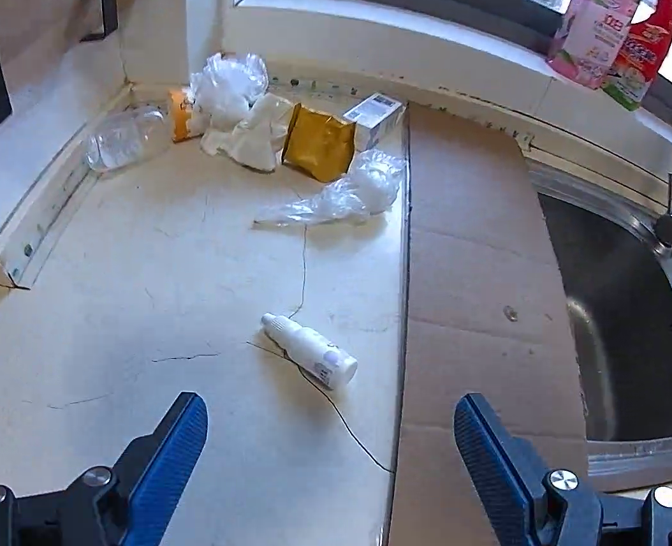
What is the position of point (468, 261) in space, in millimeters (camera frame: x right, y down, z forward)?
(116, -11, 332)

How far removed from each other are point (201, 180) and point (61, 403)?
23.4cm

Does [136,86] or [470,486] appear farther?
[136,86]

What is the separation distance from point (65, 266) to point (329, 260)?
8.88 inches

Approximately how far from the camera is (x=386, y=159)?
374 millimetres

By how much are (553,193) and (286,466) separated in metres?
0.47

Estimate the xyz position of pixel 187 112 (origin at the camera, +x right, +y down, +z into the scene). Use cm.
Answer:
(-14.8, -16.3, 35.2)

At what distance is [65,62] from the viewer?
261mm

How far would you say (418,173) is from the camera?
1.284 ft

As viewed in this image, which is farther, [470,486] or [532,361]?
[532,361]

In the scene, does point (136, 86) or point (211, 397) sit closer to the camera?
point (211, 397)

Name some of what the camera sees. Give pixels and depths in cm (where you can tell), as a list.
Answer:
- loose clear bag (335, 197)
- small white bottle (309, 351): 24.8 cm
- clear plastic bottle (124, 143)
- gold pouch (315, 146): 36.0 cm
- small box (374, 117): 40.1 cm

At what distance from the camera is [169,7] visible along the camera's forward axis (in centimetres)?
31.2

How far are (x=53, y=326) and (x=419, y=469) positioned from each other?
0.28m

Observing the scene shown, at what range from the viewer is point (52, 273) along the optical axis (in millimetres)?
268

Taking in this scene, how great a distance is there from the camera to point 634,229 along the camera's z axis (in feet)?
1.54

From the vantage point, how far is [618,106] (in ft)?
1.47

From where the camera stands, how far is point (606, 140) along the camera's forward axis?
0.48 meters
